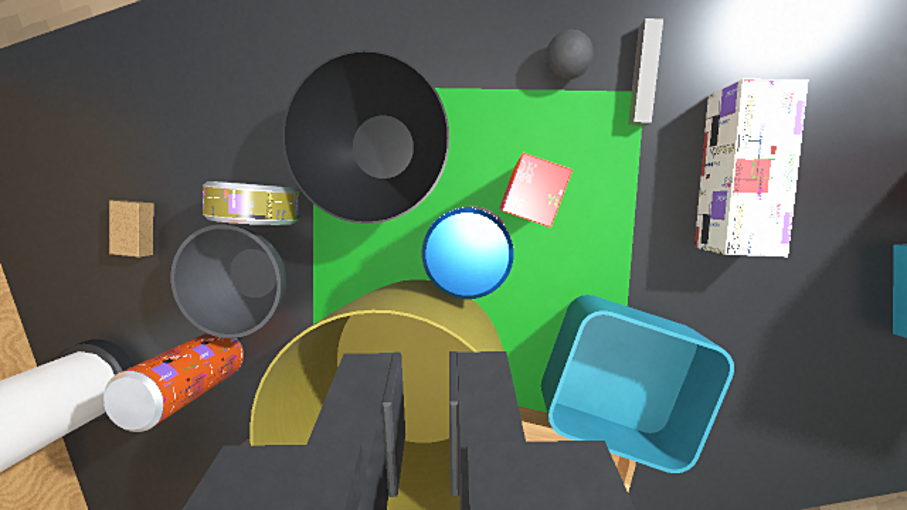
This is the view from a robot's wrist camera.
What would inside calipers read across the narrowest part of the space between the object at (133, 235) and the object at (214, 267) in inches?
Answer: 2.6 inches
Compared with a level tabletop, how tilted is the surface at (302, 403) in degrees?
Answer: 88 degrees
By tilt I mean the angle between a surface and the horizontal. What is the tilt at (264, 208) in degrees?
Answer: 41 degrees
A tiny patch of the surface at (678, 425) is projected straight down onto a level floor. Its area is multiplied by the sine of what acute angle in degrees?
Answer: 0 degrees
